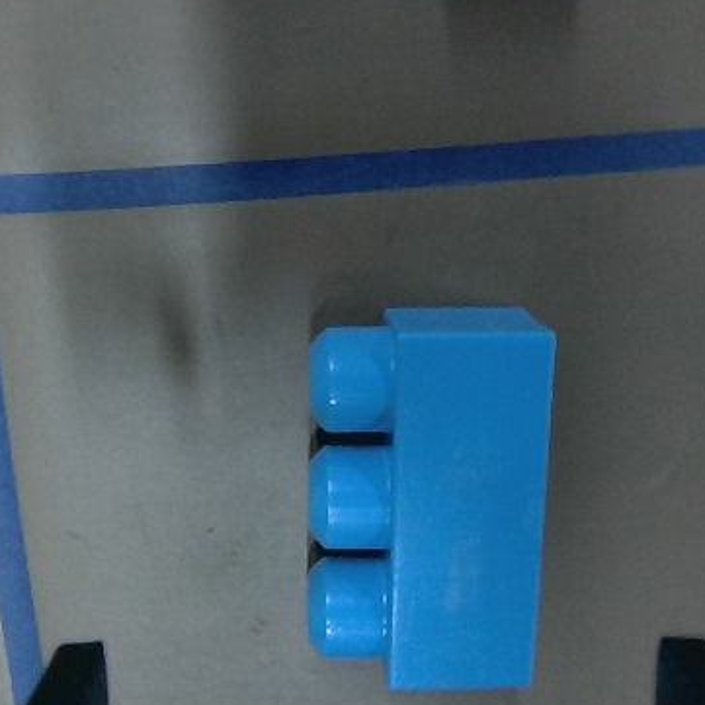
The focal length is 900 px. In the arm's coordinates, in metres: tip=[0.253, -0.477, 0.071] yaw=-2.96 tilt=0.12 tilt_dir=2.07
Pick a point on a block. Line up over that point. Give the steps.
Block: pixel (424, 514)
Spot straight below the gripper: (363, 542)
Error right in the image ≈ 0.012 m
Error up in the image ≈ 0.009 m
Image right, in the arm's axes = (cos(yaw), sin(yaw)) = (cos(-2.96), sin(-2.96)) = (-0.984, -0.181)
Image up, in the arm's axes = (-sin(yaw), cos(yaw)) = (0.181, -0.984)
Move = error right · image right + error up · image up = 0.012 · (-0.984, -0.181) + 0.009 · (0.181, -0.984) = (-0.010, -0.011) m
New position = tip + move = (0.253, -0.477) + (-0.010, -0.011) = (0.243, -0.488) m
Length of the move = √((-0.010)² + (-0.011)²) = 0.015 m
Lined up before moving (within 0.02 m)? 0.015 < 0.02, so yes
